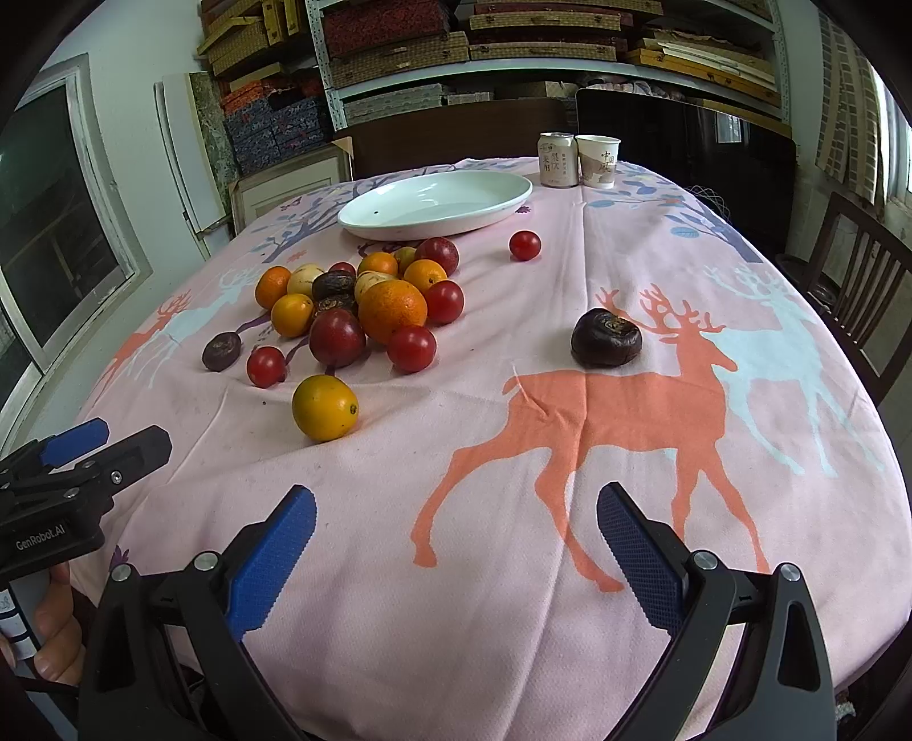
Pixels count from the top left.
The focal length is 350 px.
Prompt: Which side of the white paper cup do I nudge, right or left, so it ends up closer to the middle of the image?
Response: Right

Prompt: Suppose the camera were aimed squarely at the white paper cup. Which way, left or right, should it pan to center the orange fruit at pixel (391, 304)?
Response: Left

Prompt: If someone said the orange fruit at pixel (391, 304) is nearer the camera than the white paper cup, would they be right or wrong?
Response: Right

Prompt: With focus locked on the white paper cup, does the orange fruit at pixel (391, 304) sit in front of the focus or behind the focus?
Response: In front of the focus

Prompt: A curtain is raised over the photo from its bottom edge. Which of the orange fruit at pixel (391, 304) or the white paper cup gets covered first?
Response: The orange fruit

